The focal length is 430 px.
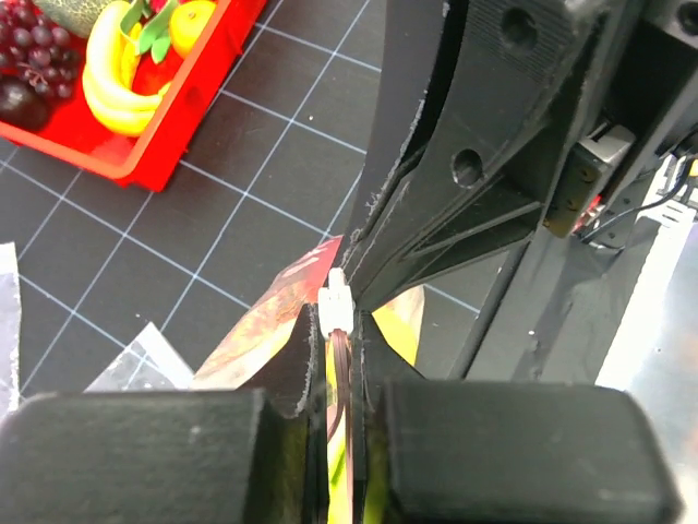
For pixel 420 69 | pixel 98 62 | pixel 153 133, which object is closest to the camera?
pixel 420 69

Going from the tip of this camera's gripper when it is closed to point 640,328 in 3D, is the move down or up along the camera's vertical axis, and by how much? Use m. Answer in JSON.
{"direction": "down", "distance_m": 0.041}

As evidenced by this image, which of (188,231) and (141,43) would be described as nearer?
(188,231)

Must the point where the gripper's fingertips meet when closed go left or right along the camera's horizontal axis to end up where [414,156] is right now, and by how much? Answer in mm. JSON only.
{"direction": "right", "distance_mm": 20}

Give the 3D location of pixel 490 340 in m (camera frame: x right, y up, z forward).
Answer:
(0.135, -0.073, 0.412)

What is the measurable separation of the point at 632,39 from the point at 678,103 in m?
0.018

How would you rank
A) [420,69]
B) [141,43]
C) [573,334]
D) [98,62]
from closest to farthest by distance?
[420,69] < [573,334] < [98,62] < [141,43]

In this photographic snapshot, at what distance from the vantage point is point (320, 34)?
53.5 centimetres

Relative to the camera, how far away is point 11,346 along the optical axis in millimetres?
480

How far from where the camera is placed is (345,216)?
1.530 ft

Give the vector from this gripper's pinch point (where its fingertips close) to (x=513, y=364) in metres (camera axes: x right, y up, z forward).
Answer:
(0.157, -0.076, 0.253)

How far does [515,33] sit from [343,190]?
0.404 metres

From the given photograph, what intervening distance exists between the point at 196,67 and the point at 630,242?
48.4 cm

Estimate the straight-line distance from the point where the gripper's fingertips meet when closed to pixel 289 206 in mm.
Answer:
346

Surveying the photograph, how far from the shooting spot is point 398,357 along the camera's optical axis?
96 mm

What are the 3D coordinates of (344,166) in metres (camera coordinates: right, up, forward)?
(-0.007, 0.110, 0.483)

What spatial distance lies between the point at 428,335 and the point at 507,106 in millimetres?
355

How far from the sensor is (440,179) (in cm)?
10.7

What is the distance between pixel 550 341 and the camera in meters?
0.402

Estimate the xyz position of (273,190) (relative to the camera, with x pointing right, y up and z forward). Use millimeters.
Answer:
(-87, 84, 487)

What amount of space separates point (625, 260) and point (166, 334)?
474 millimetres

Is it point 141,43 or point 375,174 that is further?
point 141,43

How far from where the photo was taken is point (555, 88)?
79 mm

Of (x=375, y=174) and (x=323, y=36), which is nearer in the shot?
(x=375, y=174)

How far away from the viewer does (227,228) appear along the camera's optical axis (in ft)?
1.583

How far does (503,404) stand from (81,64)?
696 mm

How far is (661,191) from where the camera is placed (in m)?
0.423
